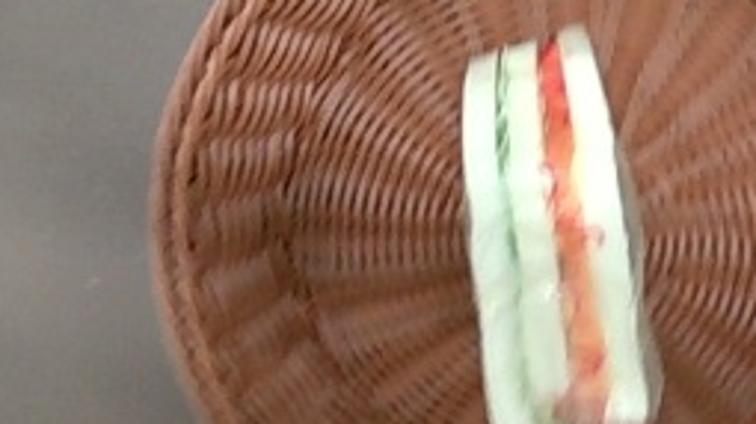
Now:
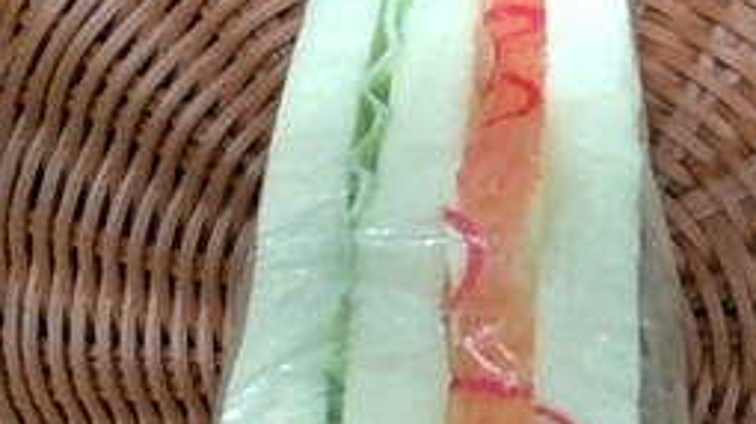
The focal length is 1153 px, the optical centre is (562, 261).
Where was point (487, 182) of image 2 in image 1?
[554, 153]
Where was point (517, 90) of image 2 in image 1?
[558, 116]
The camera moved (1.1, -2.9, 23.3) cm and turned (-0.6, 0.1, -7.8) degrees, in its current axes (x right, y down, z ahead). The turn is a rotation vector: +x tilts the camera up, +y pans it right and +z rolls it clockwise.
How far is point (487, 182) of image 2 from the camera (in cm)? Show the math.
Match in image 1: (554, 153)
Lens distortion: small
Corrected for the turn = (554, 153) rotated by (0.6, -0.1, 7.8) degrees = (568, 141)
Shift in x = 568 − 487 = 81 px
Pixels from centre = 568 − 562 = 6 px
Depth = (focal length × move right − pixels from centre × move ahead) / shift = (1153 × 1.1 − 6 × 23.3) / 81 = (1268.3 − 139.8) / 81 = 1128.5 / 81 = 13.9 cm
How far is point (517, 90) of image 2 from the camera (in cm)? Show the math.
Match in image 1: (558, 116)
Lens distortion: small
Corrected for the turn = (558, 116) rotated by (0.6, -0.1, 7.8) degrees = (577, 104)
Shift in x = 577 − 517 = 60 px
Pixels from centre = 577 − 562 = 15 px
Depth = (focal length × move right − pixels from centre × move ahead) / shift = (1153 × 1.1 − 15 × 23.3) / 60 = (1268.3 − 349.5) / 60 = 918.8 / 60 = 15.3 cm
